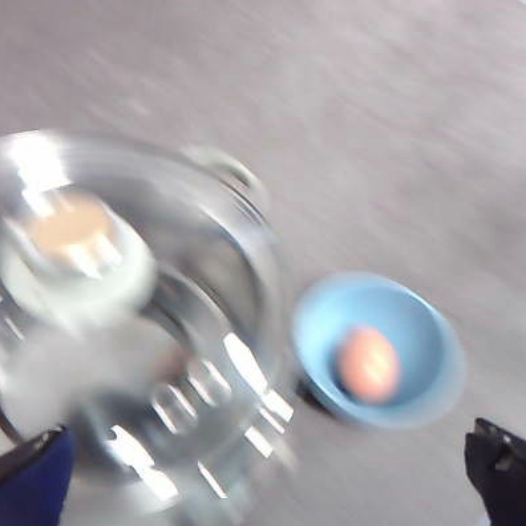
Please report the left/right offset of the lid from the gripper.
Left 9.7 cm
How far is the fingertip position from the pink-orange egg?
33.0 cm
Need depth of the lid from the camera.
30.3 cm
